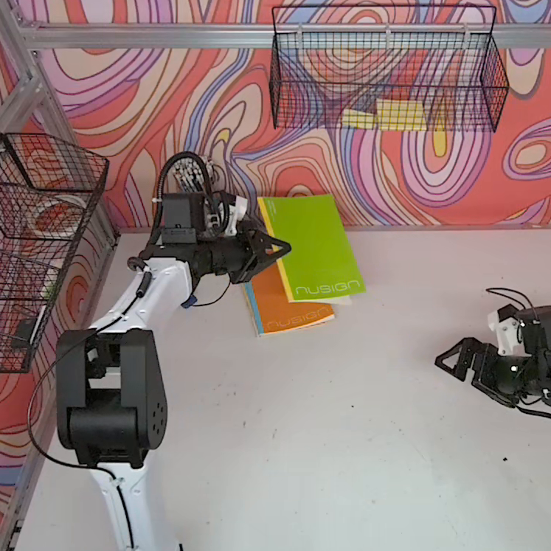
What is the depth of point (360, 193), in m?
1.192
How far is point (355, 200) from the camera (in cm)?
121.2
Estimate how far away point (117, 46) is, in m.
0.936
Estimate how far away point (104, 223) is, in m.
1.208
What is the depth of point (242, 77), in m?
0.988
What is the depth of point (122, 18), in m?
0.903
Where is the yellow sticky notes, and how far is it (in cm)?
(407, 116), 83.8 cm
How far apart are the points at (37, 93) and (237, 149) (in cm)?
35.8
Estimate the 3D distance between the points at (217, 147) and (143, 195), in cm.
21.7
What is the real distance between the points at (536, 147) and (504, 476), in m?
0.651
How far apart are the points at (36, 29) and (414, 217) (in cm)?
80.1
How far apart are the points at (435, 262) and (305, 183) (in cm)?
33.1
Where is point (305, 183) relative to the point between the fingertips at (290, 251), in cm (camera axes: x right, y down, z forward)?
0.7, -16.0, 24.7
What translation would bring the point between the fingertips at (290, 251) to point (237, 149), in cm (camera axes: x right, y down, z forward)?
-12.5, -21.6, 17.5
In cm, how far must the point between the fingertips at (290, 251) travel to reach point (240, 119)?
31.6
